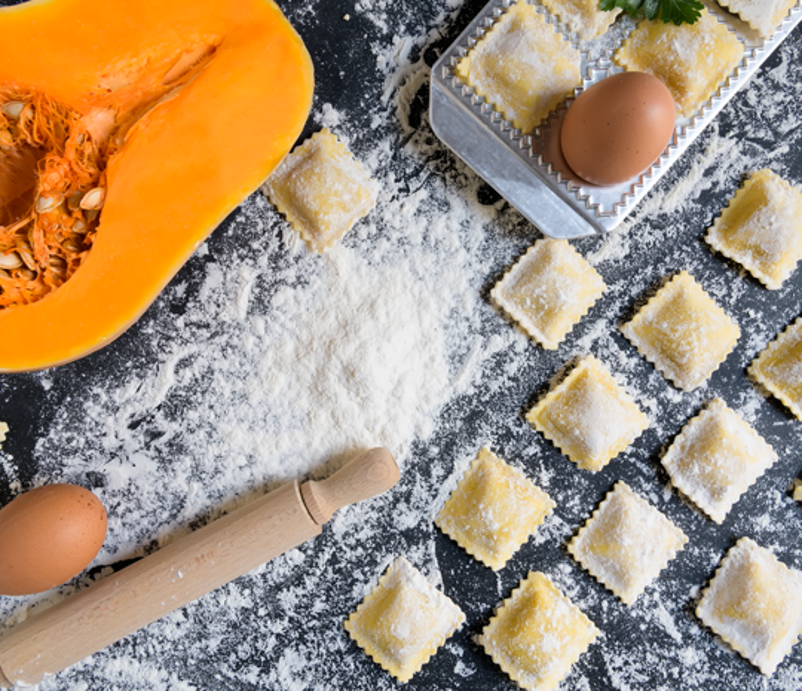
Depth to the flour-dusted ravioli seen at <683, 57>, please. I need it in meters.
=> 0.41
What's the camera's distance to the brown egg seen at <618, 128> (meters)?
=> 0.38
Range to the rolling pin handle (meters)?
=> 0.41
